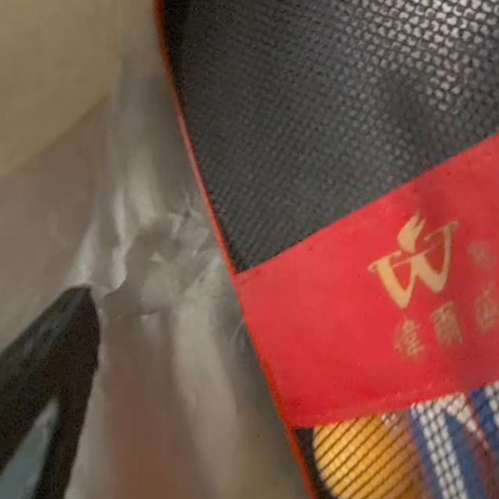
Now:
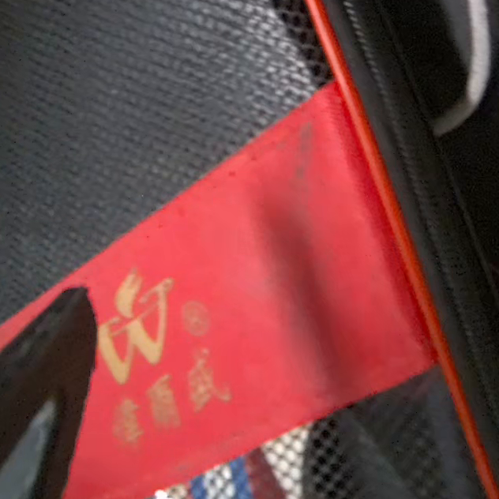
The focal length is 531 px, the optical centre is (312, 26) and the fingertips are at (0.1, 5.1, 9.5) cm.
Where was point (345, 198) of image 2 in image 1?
out of view
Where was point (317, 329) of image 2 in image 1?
out of view
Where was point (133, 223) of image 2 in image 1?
[417, 172]
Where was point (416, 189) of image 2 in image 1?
out of view
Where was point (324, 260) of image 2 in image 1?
out of view
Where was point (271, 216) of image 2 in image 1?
out of view
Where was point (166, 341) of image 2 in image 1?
[450, 273]
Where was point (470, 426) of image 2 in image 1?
out of view
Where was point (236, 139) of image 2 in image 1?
out of view
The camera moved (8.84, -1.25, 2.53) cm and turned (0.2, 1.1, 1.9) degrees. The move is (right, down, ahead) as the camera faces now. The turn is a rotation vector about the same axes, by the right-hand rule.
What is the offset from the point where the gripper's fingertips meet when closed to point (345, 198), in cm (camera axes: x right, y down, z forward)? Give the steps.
Same point in image 1: out of view, so can't triangulate
Estimated depth: about 12.8 cm
Right of the camera: about 0.8 cm
Down from the camera: about 3.9 cm
Offset = (right, down, depth) - fingertips = (0.8, 3.9, 12.8) - (0.1, 5.1, 9.5) = (0.7, -1.2, 3.3) cm
Between the fingers? no
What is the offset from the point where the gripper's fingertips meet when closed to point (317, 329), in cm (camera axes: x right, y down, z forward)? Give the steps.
Same point in image 1: out of view, so can't triangulate
Estimated depth: about 13.2 cm
Right of the camera: about 0.1 cm
Down from the camera: about 7.0 cm
Offset = (right, down, depth) - fingertips = (0.1, 7.0, 13.2) - (0.1, 5.1, 9.5) = (0.0, 1.9, 3.7) cm
Between the fingers? no
